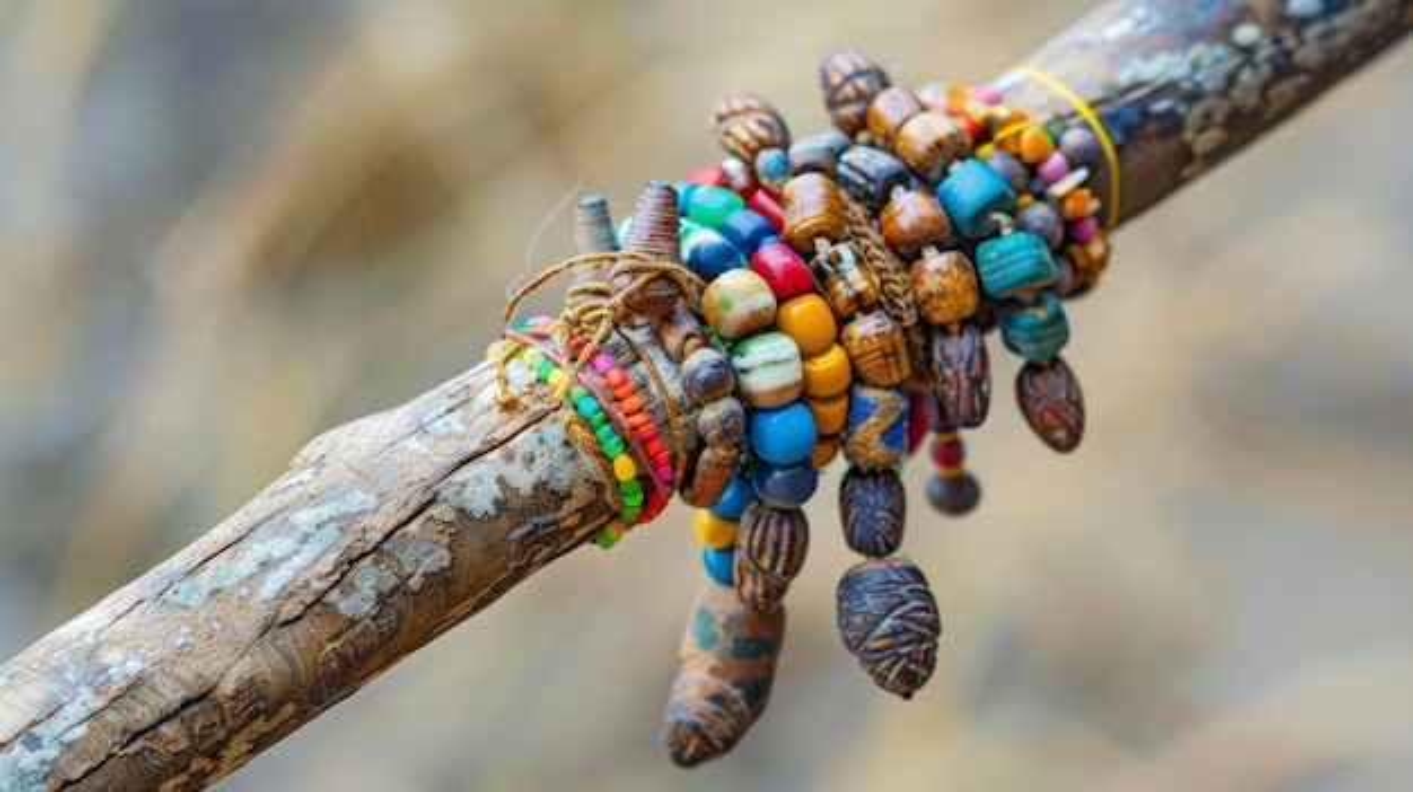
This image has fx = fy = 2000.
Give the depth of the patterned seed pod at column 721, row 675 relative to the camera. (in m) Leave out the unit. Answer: 0.332
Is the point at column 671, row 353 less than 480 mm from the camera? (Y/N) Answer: Y.
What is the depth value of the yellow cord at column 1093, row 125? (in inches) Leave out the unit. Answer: 13.3
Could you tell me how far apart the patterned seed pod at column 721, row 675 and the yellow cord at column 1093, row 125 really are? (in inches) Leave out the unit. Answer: 4.4
